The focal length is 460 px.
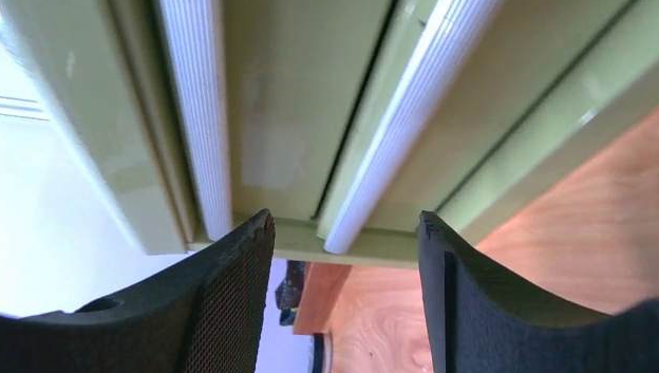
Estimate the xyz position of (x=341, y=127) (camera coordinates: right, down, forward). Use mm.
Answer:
(5, -23, 173)

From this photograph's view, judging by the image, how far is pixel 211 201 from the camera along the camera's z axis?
0.203 meters

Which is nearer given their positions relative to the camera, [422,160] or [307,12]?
[307,12]

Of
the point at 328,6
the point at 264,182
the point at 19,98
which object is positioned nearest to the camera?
the point at 328,6

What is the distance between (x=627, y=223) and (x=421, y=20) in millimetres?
88

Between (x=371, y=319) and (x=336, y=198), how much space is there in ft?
0.857

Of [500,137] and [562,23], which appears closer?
[562,23]

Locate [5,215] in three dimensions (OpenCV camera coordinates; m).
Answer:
(-0.572, 0.049, 0.850)

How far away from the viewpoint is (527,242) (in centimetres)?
18.5

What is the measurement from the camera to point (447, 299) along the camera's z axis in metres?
0.091

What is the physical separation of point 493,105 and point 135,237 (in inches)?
7.01

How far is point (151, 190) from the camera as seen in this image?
0.602ft

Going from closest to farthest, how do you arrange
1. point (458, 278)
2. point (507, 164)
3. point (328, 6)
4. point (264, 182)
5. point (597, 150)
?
point (458, 278) → point (328, 6) → point (597, 150) → point (507, 164) → point (264, 182)

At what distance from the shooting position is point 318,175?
208 millimetres

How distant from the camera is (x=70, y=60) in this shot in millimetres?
115

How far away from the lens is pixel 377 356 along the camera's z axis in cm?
40.0

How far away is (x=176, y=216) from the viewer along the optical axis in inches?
8.30

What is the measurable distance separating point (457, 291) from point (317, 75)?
8.6 centimetres

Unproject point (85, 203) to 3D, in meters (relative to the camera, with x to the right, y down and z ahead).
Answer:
(-0.446, 0.030, 0.870)

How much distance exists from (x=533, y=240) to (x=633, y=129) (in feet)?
0.208

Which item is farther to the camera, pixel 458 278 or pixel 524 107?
pixel 524 107

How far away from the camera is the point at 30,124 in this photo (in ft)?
2.946

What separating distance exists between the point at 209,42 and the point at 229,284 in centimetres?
5.9
